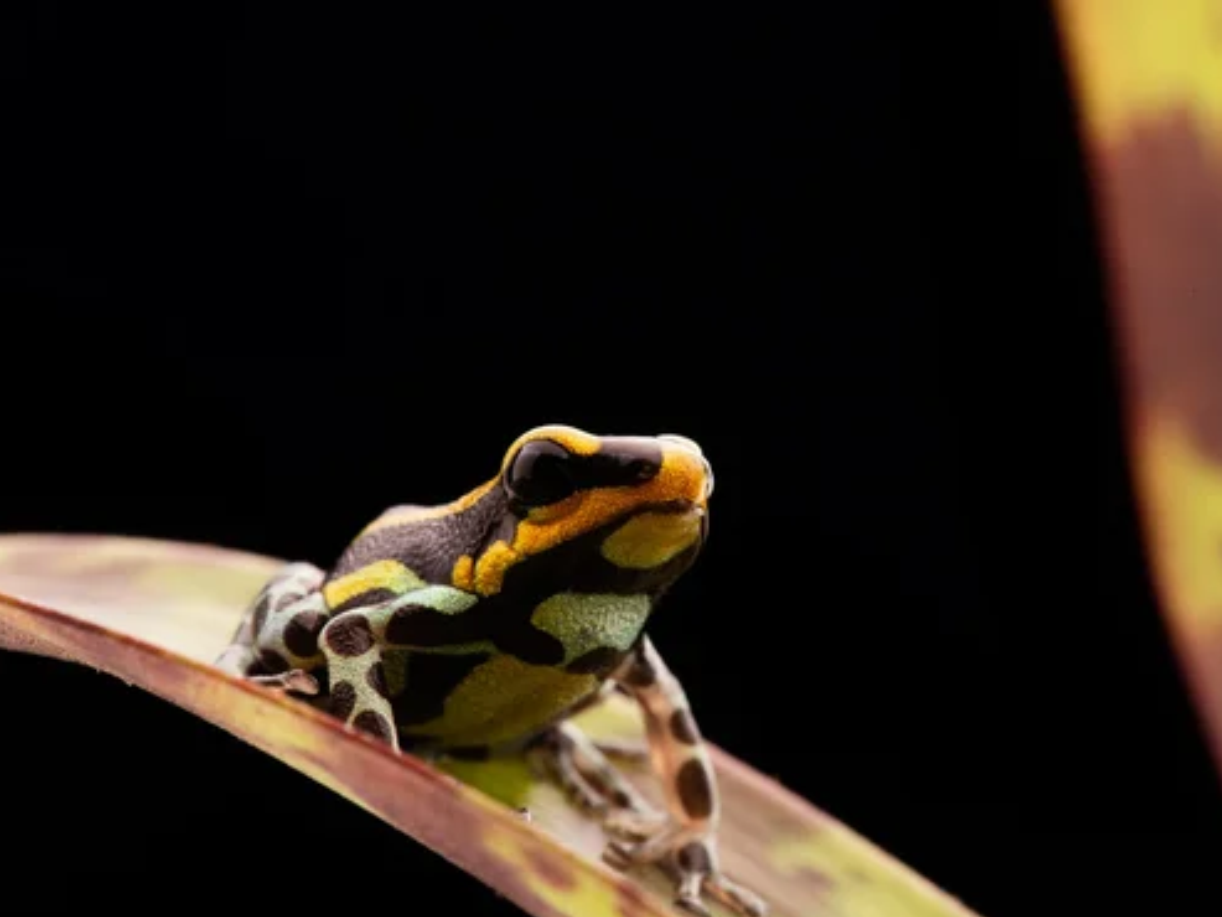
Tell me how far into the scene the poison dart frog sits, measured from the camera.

7.3 centimeters.

